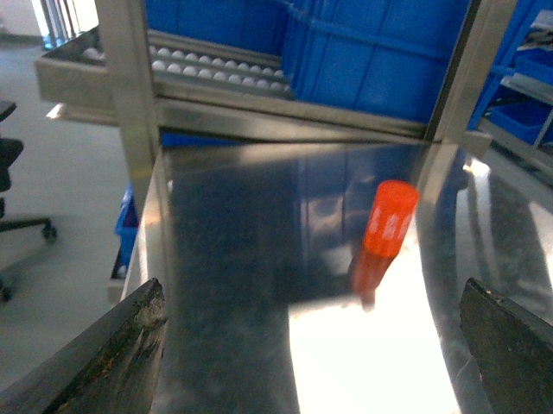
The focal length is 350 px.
What's the range from the camera to pixel (376, 119) in mm? Return JSON. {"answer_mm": 771}
From the camera, how far is pixel (57, 111) in mm? Return JSON. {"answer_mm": 664}
Quick one: depth of pixel (327, 59) in mm? Return JSON. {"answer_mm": 713}
Identify whichever of pixel (505, 220) and pixel (308, 91) lies farther from the camera. Return JSON. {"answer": "pixel (308, 91)"}
